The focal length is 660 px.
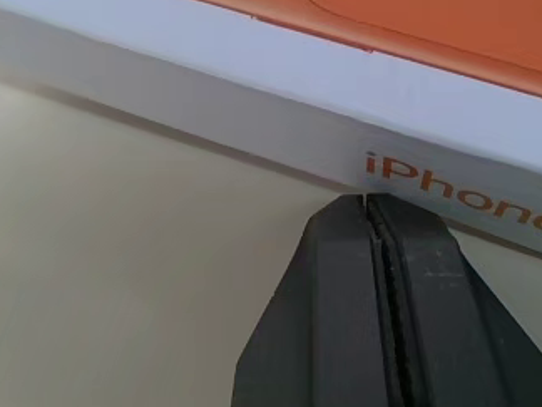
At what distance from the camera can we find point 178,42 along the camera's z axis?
0.082m

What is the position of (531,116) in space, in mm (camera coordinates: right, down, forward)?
(30, -10, 74)

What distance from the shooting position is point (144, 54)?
83 mm

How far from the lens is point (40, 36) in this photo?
0.292 ft

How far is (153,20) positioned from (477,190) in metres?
0.047

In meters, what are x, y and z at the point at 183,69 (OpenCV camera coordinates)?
(-0.011, -0.017, 0.082)

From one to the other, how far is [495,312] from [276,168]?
48 mm

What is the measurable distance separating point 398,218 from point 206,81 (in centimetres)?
2.9

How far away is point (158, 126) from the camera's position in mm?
111

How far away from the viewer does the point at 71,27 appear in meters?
0.084

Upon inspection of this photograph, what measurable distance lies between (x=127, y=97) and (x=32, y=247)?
0.090 feet

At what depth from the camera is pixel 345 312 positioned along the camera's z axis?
0.066m

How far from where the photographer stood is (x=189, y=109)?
92mm

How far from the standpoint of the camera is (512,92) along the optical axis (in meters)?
0.076

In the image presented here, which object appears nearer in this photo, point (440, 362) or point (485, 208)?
point (440, 362)

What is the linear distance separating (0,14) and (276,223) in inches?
1.92

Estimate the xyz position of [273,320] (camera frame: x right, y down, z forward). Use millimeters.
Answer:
(0, 12, 71)

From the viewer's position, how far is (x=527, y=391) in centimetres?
6.1

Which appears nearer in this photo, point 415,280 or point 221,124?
point 415,280

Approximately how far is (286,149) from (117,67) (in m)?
0.026
